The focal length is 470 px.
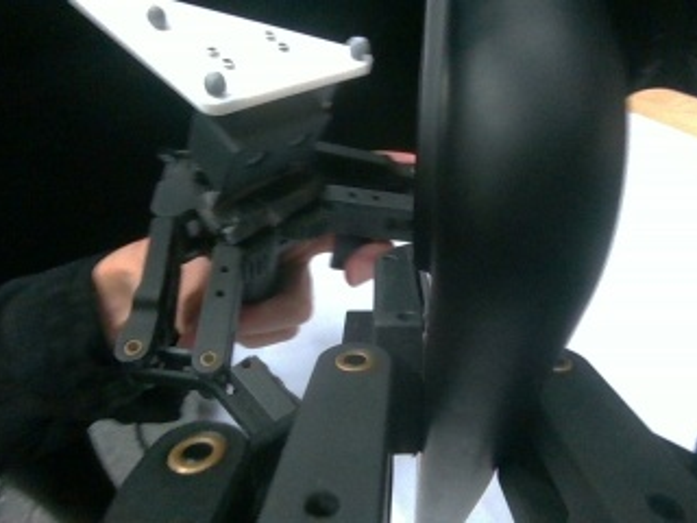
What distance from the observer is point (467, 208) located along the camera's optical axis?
4.4cm

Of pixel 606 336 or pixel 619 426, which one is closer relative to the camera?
pixel 619 426

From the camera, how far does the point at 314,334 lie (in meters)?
0.379

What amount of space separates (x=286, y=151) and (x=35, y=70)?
19.01 inches

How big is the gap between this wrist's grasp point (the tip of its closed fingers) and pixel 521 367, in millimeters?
58

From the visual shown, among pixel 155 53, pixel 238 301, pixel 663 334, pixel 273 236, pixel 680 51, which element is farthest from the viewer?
pixel 680 51

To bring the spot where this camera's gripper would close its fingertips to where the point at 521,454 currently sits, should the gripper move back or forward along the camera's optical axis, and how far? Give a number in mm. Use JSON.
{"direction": "back", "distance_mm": 44}

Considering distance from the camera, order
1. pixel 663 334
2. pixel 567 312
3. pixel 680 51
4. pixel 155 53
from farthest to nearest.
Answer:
1. pixel 680 51
2. pixel 663 334
3. pixel 155 53
4. pixel 567 312

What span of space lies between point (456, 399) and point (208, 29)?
0.496 feet

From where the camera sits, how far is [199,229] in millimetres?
191

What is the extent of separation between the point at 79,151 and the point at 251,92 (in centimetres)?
51.0

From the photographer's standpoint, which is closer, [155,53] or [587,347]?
[155,53]

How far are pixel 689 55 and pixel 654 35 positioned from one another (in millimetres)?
106

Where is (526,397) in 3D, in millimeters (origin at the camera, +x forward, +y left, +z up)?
(59, -23, -17)

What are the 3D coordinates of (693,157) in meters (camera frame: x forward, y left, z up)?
(0.408, -0.314, 0.094)

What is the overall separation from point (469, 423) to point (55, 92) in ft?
2.023

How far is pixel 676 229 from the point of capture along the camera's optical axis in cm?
35.0

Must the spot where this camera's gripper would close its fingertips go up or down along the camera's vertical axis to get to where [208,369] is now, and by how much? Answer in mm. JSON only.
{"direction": "down", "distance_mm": 26}

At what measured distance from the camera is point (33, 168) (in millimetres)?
557

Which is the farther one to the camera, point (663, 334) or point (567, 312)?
point (663, 334)

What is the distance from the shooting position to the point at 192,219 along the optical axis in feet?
0.627

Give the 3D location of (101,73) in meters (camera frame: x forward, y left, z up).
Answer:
(0.545, 0.277, 0.212)

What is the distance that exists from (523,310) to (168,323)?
0.163 m

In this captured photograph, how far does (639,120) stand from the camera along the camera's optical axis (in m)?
0.476

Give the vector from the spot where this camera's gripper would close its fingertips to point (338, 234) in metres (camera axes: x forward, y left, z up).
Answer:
(0.096, 0.020, 0.020)

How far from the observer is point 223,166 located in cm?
16.9

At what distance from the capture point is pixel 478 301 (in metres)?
0.049
